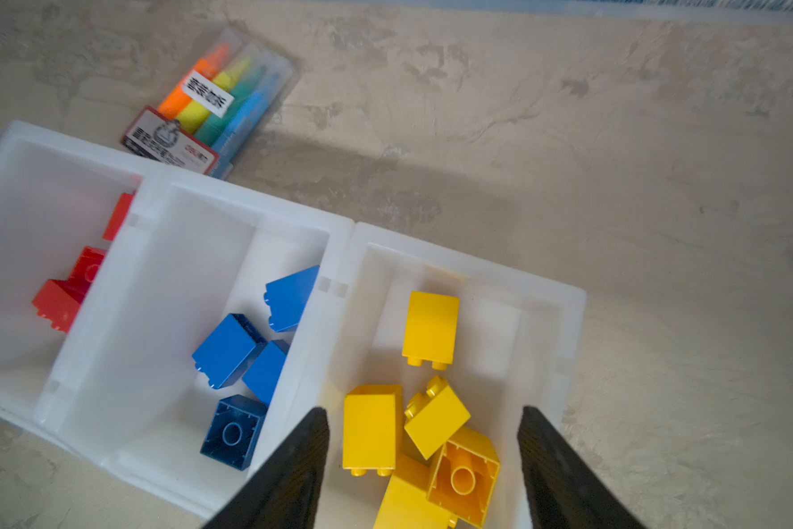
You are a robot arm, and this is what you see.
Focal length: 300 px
Question: Would pulling the yellow brick at x=433, y=310 toward the blue lego at x=239, y=414 mean dragging it to the right in the image?
Answer: No

Question: Which horizontal direction in the camera image points from the blue lego at x=239, y=414 toward the yellow brick at x=433, y=310: left or right?
Answer: Right

Question: In pixel coordinates with the origin at the top-left and y increasing downward, which has the smaller y value: the blue lego at x=239, y=414 or the blue brick at x=287, y=293?
Answer: The blue brick

